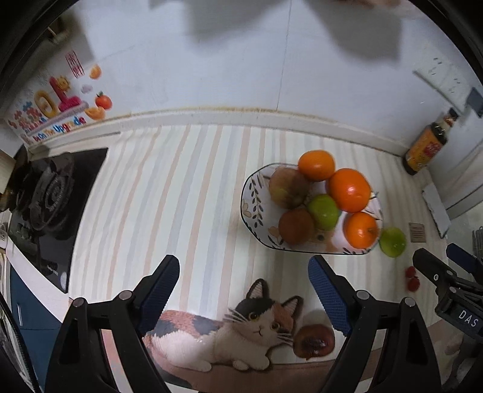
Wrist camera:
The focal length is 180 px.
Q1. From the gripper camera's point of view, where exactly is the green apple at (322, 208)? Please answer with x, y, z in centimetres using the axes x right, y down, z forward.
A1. [12.0, 0.4, 25.8]

